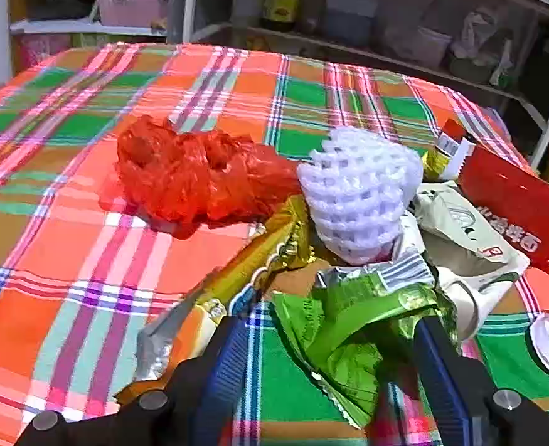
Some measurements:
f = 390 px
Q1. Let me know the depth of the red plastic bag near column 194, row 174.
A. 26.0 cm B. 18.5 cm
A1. B

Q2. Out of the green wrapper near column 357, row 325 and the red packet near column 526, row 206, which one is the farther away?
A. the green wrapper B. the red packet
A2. B

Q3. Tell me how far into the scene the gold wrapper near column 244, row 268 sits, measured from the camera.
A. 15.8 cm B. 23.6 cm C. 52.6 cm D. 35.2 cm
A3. A

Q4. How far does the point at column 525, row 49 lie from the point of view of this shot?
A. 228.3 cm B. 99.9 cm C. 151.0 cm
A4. B

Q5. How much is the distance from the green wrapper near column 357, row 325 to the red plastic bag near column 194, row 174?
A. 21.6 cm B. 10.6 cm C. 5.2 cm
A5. B

